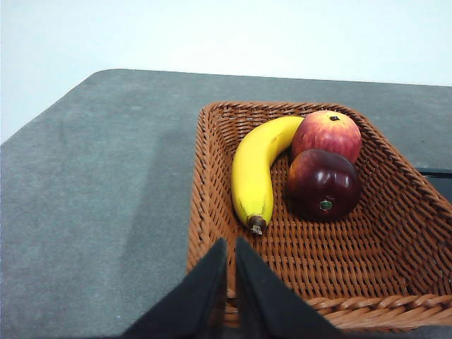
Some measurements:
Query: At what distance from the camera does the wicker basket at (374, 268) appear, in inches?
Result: Around 10.2 in.
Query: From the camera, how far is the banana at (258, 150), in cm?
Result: Maybe 32.8 cm.
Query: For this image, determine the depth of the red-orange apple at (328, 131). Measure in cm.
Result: Looks like 32.0 cm.
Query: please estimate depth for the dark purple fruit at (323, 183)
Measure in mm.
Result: 272 mm, roughly.
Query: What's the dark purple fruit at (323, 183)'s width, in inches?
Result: Maybe 2.5 in.
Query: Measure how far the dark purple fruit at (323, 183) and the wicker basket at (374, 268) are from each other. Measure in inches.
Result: Just about 3.1 in.
